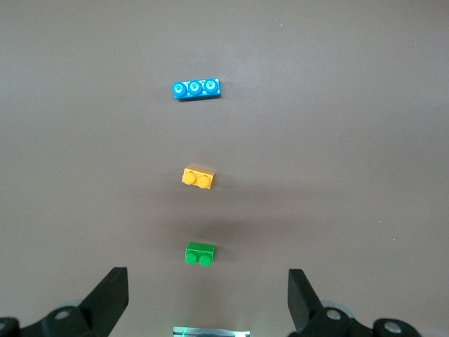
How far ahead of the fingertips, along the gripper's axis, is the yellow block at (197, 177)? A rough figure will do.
0.41 metres more.
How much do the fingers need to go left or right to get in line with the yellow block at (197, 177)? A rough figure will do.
Close to 0.05 metres to the left.
